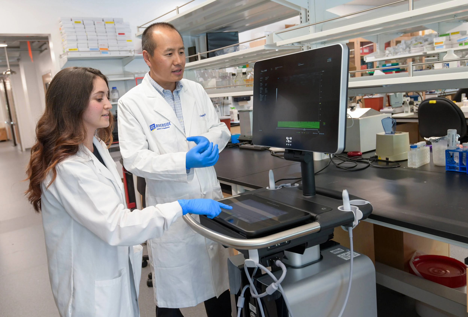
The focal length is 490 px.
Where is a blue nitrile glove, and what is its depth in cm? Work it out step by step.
Position in the image: (202, 207)
Edge pixels: (179, 203), (231, 208)
Size in the image = sqrt((231 - 179)**2 + (208 - 203)**2) = 52 px
Actual size ~ 21.0 cm
Depth = focal length * actual size / size in the image = 490 * 21.0 / 52 = 197.9 cm
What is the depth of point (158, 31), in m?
2.44
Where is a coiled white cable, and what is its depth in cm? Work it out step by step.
Position in the image: (270, 287)
Edge pixels: (248, 259), (290, 316)
Size in the image = sqrt((290 - 248)**2 + (316 - 259)**2) = 71 px
Actual size ~ 26.7 cm
Depth = focal length * actual size / size in the image = 490 * 26.7 / 71 = 184.3 cm
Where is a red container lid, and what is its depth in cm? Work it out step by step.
Position in the image: (441, 270)
Edge pixels: (413, 262), (466, 277)
Size in the image = sqrt((466 - 413)**2 + (277 - 262)**2) = 55 px
Actual size ~ 30.2 cm
Depth = focal length * actual size / size in the image = 490 * 30.2 / 55 = 269.1 cm
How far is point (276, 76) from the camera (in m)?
2.10
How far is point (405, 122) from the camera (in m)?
5.43
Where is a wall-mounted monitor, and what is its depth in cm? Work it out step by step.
Position in the image: (220, 41)
Edge pixels: (206, 47), (238, 34)
Size in the image = sqrt((238 - 206)**2 + (47 - 34)**2) = 35 px
Actual size ~ 28.1 cm
Depth = focal length * actual size / size in the image = 490 * 28.1 / 35 = 393.4 cm
